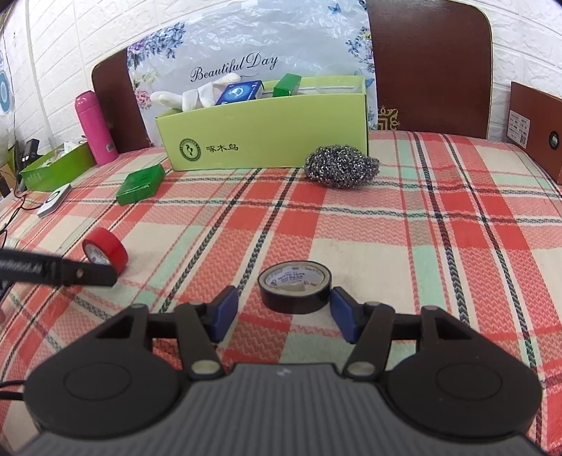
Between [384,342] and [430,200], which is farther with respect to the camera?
[430,200]

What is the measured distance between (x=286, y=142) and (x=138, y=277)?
8.40 inches

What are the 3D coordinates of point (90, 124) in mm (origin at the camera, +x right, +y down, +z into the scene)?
(-459, -248, 479)

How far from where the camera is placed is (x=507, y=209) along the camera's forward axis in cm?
20.0

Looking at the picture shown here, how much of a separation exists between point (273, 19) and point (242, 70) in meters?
0.11

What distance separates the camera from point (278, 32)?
34.4 centimetres

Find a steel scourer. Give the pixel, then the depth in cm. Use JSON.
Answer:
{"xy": [341, 166], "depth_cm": 25.2}

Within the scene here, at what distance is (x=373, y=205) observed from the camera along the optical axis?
241 millimetres

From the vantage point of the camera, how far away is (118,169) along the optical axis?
1.481 feet

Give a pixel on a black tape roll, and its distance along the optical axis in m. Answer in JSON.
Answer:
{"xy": [295, 286], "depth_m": 0.141}

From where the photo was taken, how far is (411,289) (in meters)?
0.16

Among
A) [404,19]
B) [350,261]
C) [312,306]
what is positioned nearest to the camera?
[312,306]

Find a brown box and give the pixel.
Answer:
(539, 131)

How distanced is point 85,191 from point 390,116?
563mm

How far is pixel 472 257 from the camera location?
16.9 cm

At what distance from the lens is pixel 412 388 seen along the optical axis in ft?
0.15

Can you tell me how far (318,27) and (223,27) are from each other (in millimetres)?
165

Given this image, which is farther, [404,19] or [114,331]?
[404,19]

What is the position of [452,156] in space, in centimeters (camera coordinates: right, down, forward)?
(22.5, -9.3, 28.6)

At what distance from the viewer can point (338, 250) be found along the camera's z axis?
0.20 m

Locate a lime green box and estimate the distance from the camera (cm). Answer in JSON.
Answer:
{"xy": [264, 135], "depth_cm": 29.6}
